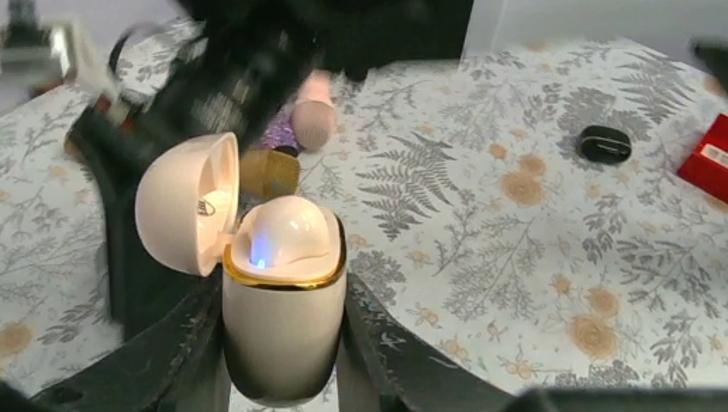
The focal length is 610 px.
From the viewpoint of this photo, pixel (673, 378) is 0.53 m away.
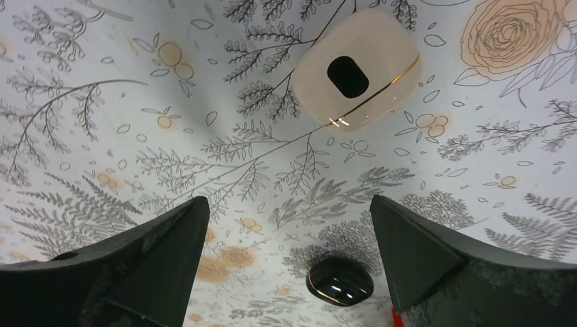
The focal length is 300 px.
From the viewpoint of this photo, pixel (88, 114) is 0.18 m away.
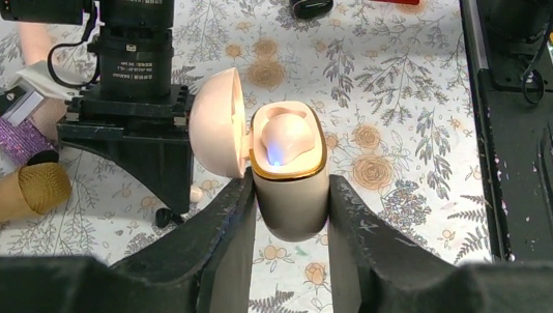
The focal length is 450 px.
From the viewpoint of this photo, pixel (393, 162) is 0.45 m away.
